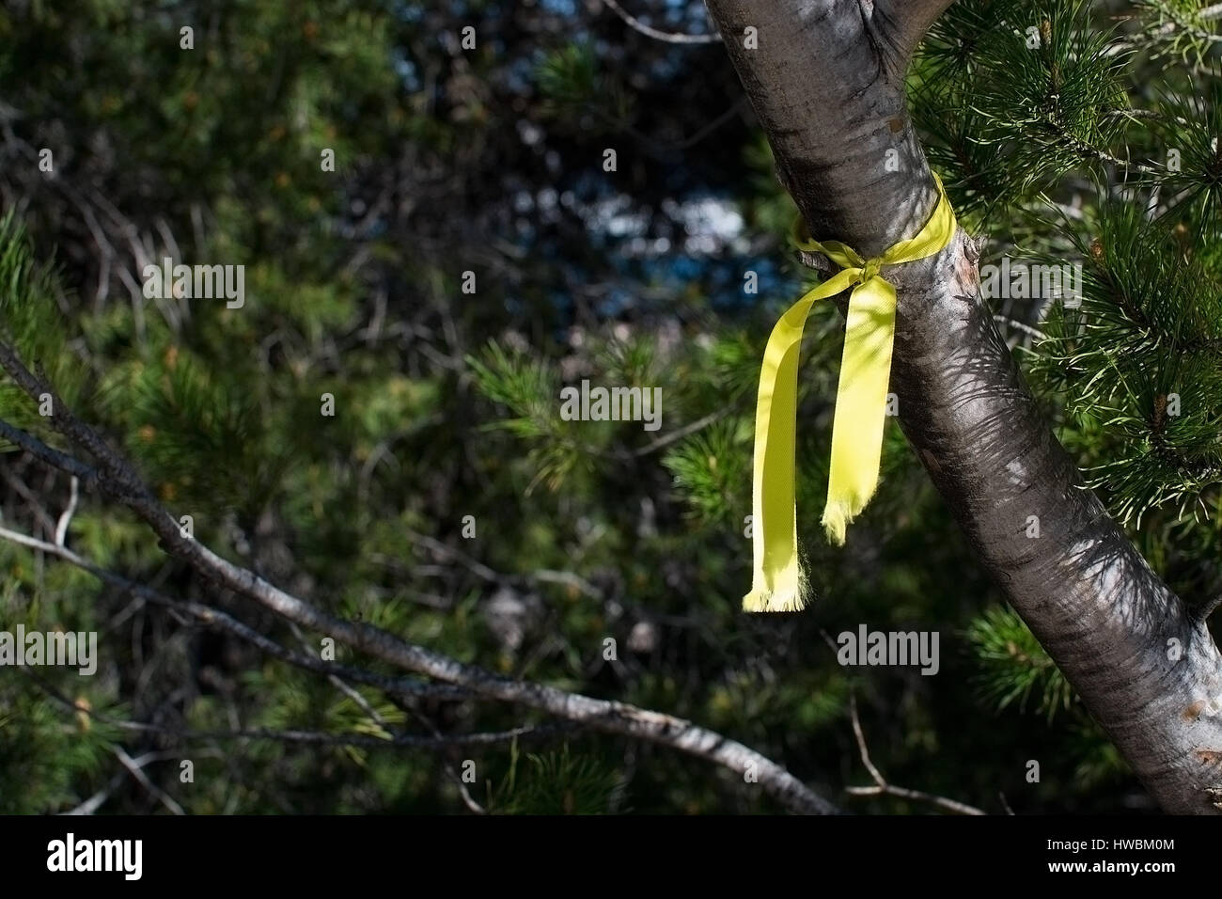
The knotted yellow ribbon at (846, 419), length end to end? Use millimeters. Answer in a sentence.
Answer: At full length, the knotted yellow ribbon at (846, 419) measures close to 240 mm.
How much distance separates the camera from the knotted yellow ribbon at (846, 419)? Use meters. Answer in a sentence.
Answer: From the lens, the knotted yellow ribbon at (846, 419) is about 0.905 m away.
